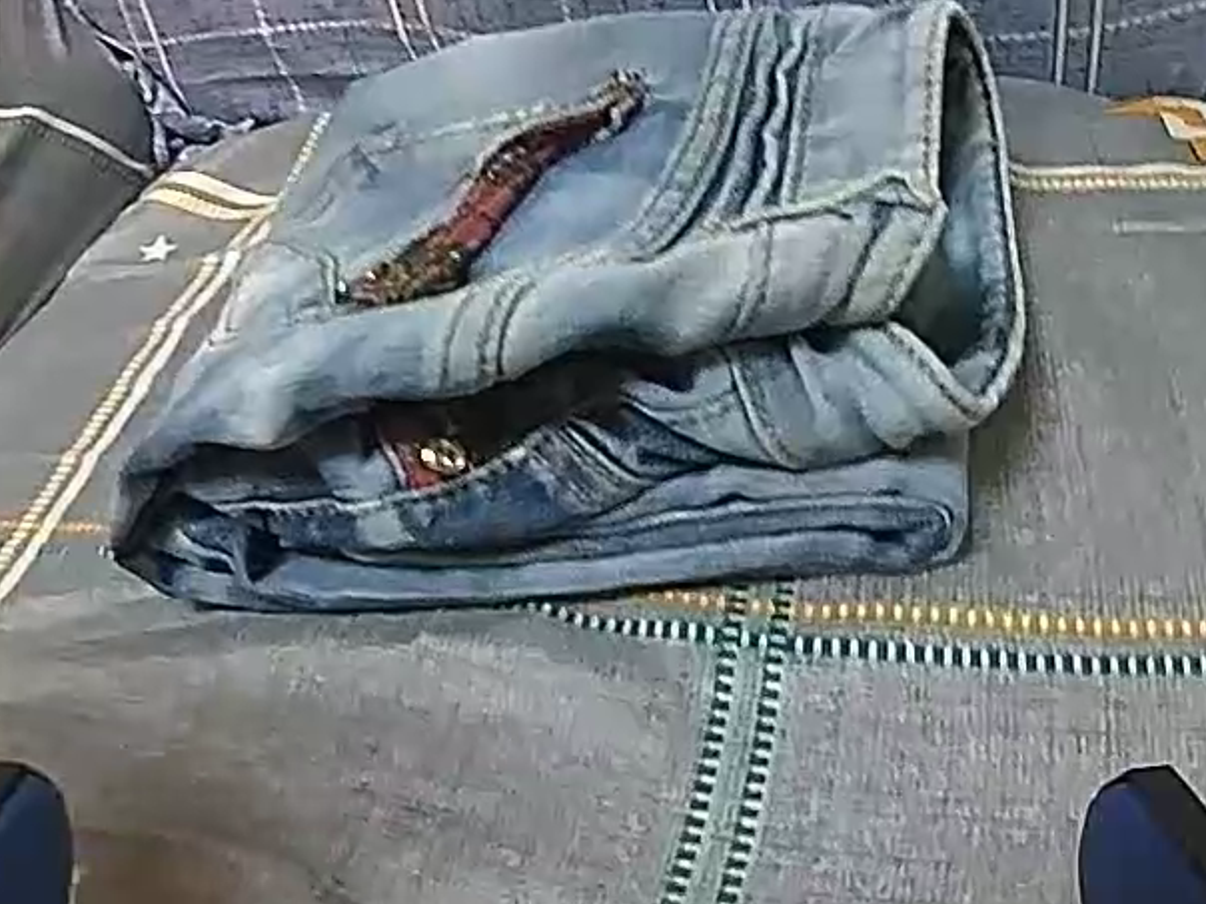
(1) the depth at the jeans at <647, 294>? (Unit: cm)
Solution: 25.2
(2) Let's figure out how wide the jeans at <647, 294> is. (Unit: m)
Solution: 0.212
